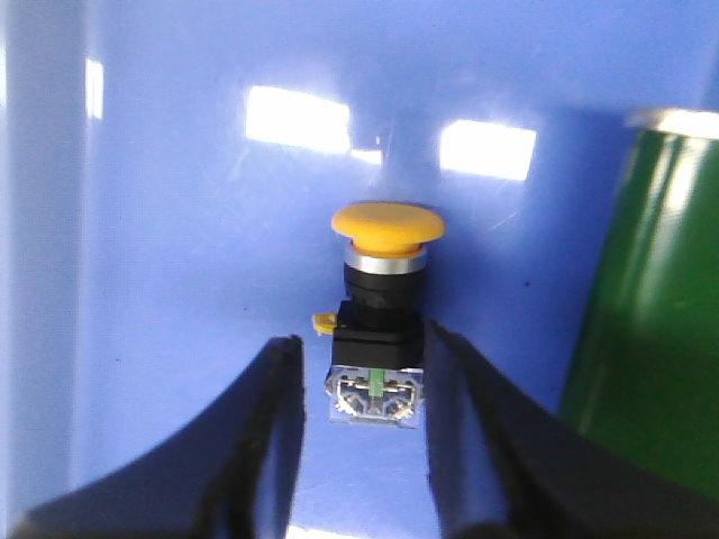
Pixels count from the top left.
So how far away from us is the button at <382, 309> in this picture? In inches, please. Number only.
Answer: 7.0
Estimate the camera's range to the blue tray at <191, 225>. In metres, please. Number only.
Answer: 0.208
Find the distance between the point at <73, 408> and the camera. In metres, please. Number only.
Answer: 0.230
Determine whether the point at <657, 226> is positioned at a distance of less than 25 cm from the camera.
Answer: yes
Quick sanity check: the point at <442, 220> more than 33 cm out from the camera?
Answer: no
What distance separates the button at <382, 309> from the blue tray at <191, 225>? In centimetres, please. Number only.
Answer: 8.2
